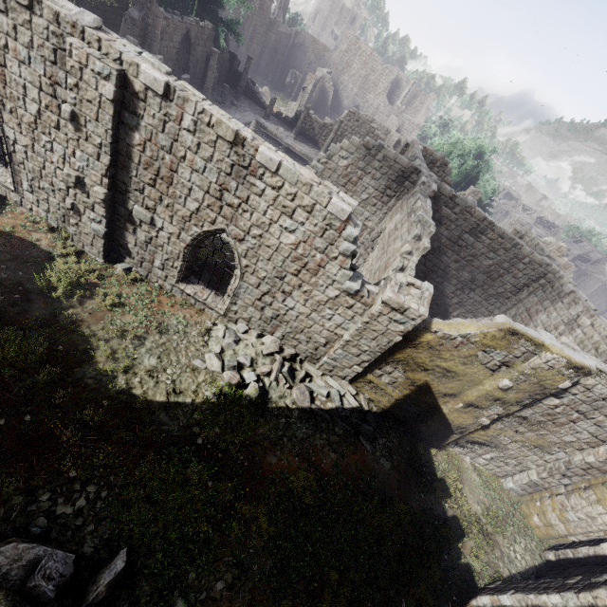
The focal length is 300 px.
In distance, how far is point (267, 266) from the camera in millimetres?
9703

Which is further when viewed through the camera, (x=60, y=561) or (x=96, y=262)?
(x=96, y=262)

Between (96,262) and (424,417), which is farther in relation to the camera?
(424,417)

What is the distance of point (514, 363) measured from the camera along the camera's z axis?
9.35 meters

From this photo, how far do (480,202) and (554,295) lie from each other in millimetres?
39877

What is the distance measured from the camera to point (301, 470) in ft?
29.4

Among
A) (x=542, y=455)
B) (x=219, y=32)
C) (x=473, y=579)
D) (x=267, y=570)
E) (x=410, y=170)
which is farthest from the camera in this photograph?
(x=219, y=32)

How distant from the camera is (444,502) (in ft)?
35.7

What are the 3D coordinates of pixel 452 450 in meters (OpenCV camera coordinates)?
(6.31, 6.19, 12.82)

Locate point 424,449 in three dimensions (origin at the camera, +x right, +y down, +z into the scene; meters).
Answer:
(4.81, 5.79, 12.06)

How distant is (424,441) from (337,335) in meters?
5.98

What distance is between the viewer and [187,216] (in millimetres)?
9383

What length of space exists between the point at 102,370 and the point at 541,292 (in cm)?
2099

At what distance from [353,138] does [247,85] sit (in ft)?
79.6

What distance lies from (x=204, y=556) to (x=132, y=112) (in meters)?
10.9

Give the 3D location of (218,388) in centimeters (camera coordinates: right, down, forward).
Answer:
(-261, 261, 934)

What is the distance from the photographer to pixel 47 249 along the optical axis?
10.3 meters

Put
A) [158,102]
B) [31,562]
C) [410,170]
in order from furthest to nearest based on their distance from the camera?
[410,170] > [158,102] > [31,562]

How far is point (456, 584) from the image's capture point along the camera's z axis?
8984 millimetres

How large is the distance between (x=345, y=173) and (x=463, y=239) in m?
7.53

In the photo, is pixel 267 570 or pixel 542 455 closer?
pixel 267 570

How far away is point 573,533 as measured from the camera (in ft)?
36.3

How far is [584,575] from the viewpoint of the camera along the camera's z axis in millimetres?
9289
